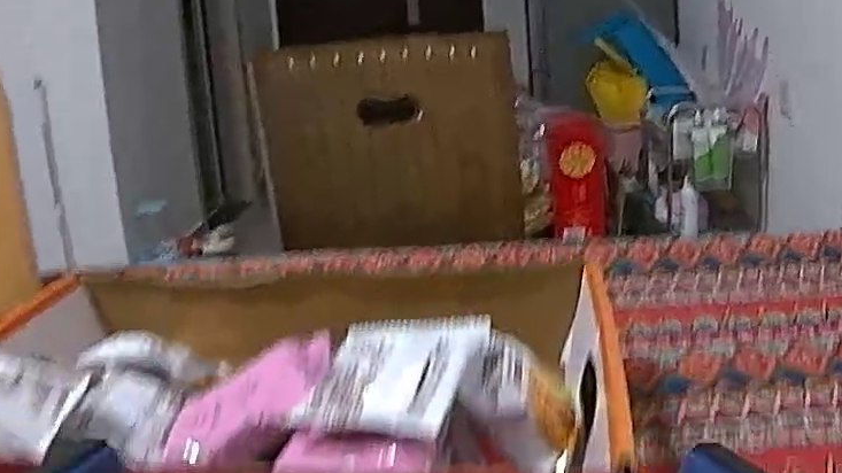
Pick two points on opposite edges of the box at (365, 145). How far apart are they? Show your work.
Physical size ≈ 37.1 cm
Opposite edges: (266, 154), (516, 133)
Size in the image = √((516 - 266)² + (154 - 133)²) = 251 px
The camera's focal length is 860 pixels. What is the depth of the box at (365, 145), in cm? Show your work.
Depth = focal length × physical size / size in the image = 860 × 37.1 / 251 = 127.1 cm
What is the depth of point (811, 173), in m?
1.662
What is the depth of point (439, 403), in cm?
31.0
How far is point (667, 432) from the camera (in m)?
0.416
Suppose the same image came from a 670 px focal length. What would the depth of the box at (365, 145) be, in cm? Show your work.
Depth = focal length × physical size / size in the image = 670 × 37.1 / 251 = 99.0 cm
